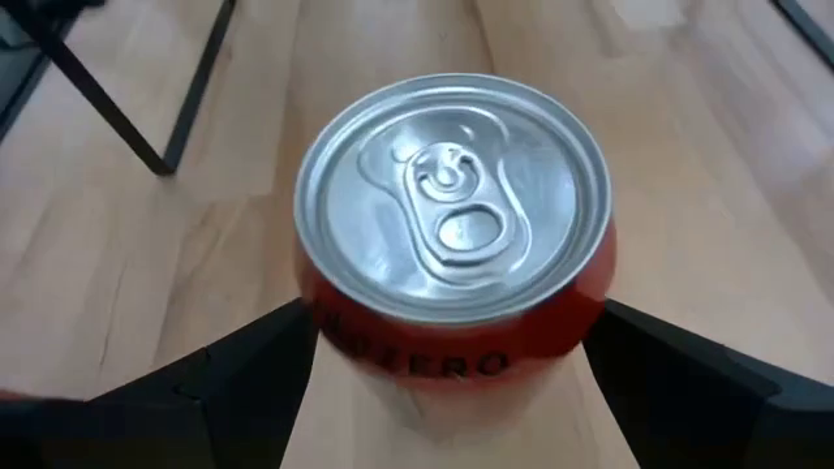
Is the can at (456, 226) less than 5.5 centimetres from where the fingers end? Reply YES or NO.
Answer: YES
